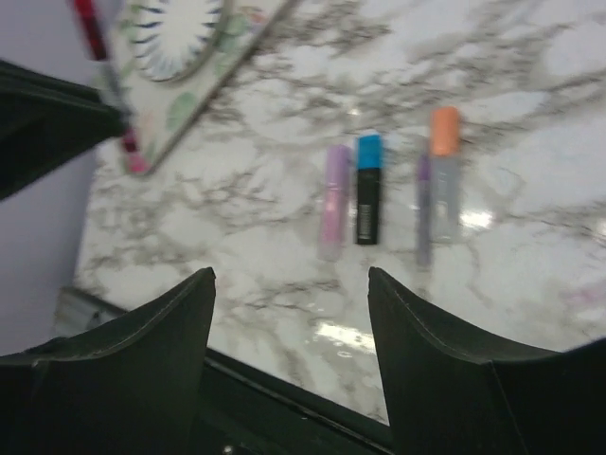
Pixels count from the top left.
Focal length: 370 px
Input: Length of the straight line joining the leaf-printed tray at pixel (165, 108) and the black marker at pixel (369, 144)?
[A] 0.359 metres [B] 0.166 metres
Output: A
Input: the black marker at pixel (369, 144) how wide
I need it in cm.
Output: 2.2 centimetres
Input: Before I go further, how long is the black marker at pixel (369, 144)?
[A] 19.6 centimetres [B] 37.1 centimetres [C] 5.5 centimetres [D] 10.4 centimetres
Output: D
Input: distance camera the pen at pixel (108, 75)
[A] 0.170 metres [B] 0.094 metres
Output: A
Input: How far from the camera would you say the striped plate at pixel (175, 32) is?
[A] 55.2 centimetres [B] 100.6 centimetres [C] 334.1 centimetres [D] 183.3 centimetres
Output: A
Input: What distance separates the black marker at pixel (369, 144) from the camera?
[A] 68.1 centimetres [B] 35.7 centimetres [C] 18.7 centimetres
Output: B
